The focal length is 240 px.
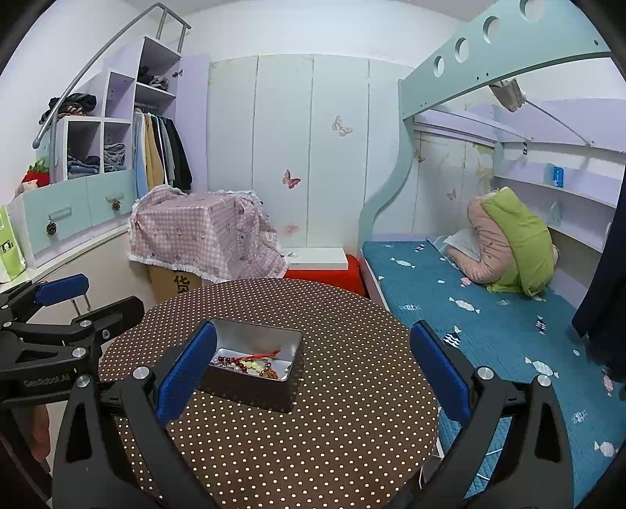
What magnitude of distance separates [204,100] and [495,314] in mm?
2147

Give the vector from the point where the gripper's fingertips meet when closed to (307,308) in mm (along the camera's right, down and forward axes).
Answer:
(-12, 71, 354)

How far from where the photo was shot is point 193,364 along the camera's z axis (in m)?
0.080

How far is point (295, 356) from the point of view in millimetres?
269

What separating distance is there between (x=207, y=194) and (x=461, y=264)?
1.599 metres

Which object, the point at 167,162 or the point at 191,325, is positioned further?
the point at 167,162

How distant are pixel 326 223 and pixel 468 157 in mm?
1252

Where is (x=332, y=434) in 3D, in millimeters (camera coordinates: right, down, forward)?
(23, 208, 224)

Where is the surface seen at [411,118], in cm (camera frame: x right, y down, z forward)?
(67.9, -94.3, 136.7)

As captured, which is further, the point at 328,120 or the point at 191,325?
the point at 328,120

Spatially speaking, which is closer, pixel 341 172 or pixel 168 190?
pixel 168 190

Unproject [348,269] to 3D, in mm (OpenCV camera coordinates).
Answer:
(223, 88, 1499)

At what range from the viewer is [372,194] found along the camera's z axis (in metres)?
1.636

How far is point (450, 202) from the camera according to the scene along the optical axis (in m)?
1.616

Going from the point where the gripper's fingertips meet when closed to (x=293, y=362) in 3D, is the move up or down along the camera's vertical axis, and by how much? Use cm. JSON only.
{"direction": "down", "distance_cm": 8.7}

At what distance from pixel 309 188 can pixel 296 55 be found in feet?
3.340

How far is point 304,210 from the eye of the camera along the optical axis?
168.8cm

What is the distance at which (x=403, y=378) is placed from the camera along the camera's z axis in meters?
0.302

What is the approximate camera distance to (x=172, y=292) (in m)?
1.124

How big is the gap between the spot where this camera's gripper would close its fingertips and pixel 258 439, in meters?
0.205

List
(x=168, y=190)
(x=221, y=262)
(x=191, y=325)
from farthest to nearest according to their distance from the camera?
(x=168, y=190)
(x=221, y=262)
(x=191, y=325)

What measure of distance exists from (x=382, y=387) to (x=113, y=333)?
1.035 ft

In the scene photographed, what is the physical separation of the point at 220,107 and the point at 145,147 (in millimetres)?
652

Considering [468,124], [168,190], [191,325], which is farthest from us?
[468,124]

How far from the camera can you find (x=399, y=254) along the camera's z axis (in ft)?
4.985

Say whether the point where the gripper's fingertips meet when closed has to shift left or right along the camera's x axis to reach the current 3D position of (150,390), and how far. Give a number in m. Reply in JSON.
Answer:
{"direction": "left", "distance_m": 0.053}

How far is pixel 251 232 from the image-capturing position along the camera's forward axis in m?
1.386
